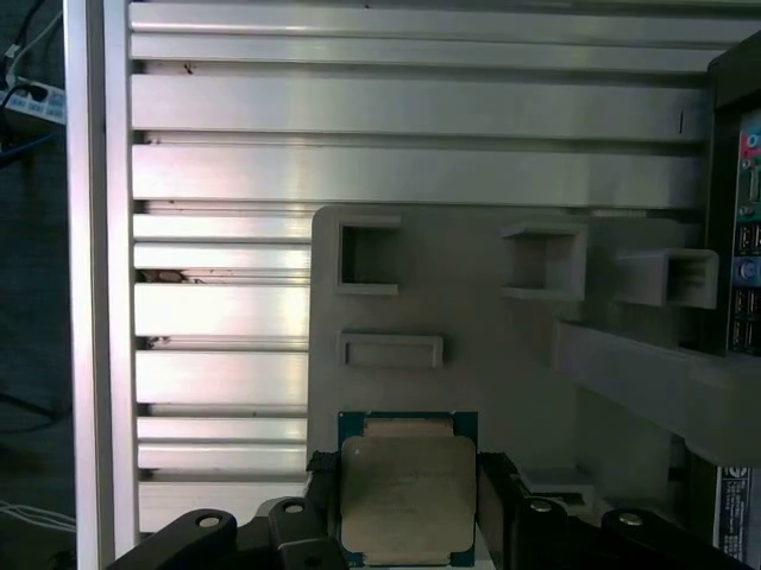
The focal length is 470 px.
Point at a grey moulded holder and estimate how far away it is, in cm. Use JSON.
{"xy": [545, 249], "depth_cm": 26.9}
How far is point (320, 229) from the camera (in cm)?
26.7
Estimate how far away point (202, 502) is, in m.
0.28
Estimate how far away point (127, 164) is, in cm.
26.8
